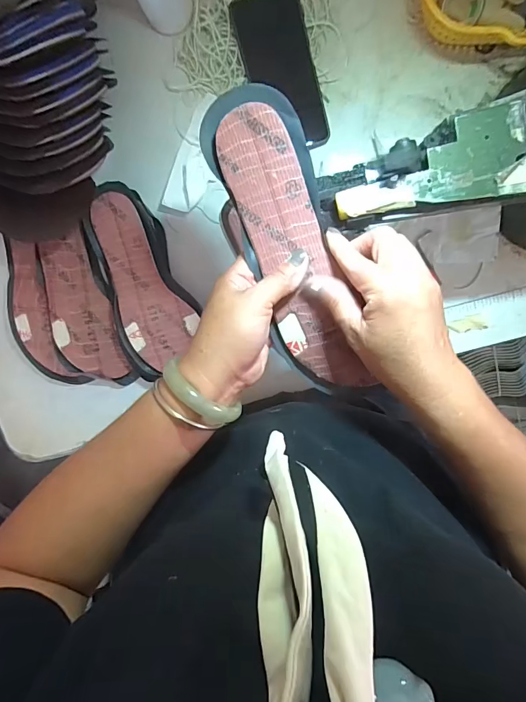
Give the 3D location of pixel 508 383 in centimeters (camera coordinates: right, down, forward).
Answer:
(71.4, 9.5, 116.0)

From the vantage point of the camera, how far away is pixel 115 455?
29.6 cm

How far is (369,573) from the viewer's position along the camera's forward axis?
163 millimetres

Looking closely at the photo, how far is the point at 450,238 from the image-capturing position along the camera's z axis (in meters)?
0.506

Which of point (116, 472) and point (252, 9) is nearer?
point (116, 472)

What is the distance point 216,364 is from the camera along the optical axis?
28.9 cm

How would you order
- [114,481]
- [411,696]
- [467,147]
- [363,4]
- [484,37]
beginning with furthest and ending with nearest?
[363,4] > [484,37] > [467,147] > [114,481] > [411,696]

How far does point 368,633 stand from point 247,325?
195mm

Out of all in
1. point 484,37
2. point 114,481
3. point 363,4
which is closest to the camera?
point 114,481

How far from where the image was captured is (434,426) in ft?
0.930

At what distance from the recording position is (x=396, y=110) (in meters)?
0.493

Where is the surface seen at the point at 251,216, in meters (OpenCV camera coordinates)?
(-0.009, -0.106, 0.320)

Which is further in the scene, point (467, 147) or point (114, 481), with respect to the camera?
point (467, 147)

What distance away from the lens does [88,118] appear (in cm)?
45.1

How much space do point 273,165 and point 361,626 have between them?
0.294 meters

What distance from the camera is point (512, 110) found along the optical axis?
1.051 ft

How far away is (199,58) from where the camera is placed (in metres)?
0.481

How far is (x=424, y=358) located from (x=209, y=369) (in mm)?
150

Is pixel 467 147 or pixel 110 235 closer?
pixel 467 147

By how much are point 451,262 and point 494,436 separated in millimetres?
301

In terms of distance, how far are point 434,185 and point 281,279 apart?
151 mm

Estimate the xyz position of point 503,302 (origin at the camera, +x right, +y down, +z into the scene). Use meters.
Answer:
(0.314, -0.063, 0.523)
